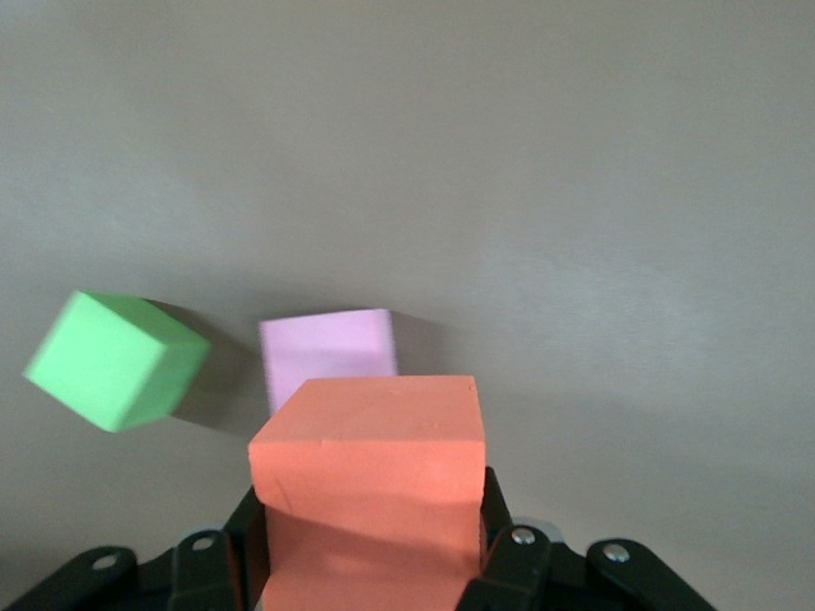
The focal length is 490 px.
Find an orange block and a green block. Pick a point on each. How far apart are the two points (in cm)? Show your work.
Orange block: pixel (369, 465), depth ≈ 12.4 cm
Green block: pixel (120, 362), depth ≈ 27.4 cm
Offset in the image plane ≈ 15.2 cm
Depth offset = 27.4 - 12.4 = 15.0 cm
Distance = sqrt(offset in the image plane^2 + depth offset^2) = sqrt(15.2^2 + 15.0^2) = 21.4 cm
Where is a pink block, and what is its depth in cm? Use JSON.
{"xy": [344, 344], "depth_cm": 26.3}
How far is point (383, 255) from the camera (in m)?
0.322
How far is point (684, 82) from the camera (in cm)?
30.8
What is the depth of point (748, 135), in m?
0.304
